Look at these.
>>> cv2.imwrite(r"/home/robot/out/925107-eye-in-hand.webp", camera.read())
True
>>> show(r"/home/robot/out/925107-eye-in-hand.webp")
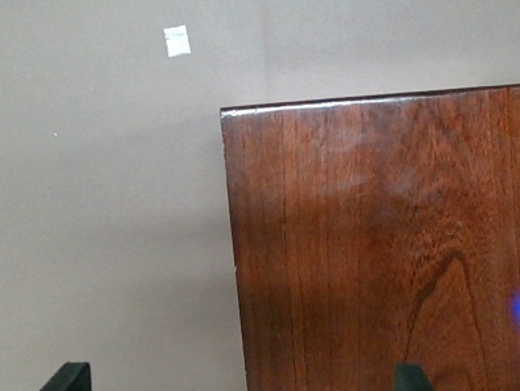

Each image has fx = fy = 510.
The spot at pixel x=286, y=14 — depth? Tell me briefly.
Depth: 53.7 cm.

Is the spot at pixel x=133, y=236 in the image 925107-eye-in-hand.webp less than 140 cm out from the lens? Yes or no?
Yes.

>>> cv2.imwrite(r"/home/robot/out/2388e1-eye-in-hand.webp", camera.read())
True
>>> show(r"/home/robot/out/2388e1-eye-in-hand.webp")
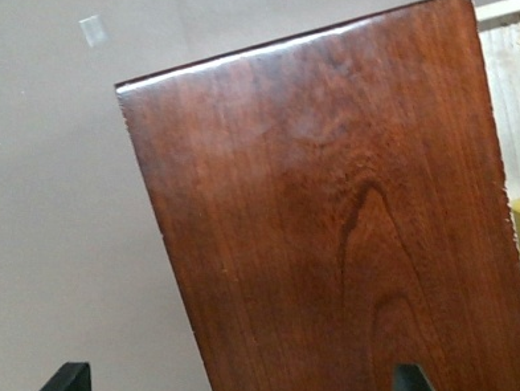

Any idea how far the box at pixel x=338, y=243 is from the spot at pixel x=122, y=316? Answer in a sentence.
It comes to 34.0 cm.

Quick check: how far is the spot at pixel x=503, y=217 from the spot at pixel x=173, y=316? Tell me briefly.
Looks like 39.3 cm.

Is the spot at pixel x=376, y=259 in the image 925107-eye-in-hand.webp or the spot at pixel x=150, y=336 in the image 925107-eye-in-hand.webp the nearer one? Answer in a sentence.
The spot at pixel x=376, y=259 in the image 925107-eye-in-hand.webp is nearer.

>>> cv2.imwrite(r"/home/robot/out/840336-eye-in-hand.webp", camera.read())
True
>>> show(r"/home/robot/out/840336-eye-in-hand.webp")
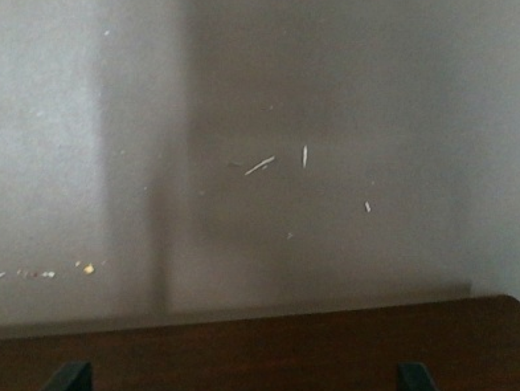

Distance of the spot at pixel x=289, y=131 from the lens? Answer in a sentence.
The depth is 26.2 cm.

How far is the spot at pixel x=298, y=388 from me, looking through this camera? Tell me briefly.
Estimated at 22.6 cm.

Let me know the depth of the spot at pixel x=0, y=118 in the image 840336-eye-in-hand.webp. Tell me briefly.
Somewhere near 23.4 cm.

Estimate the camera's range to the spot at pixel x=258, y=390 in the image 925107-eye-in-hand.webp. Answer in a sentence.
The depth is 38.3 cm.

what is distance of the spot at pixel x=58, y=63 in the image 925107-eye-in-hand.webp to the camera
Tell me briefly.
Roughly 54.9 cm.

